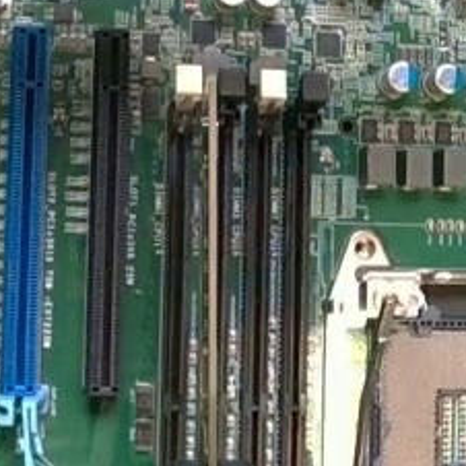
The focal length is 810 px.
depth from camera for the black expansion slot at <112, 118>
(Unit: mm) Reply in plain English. 207 mm, roughly.
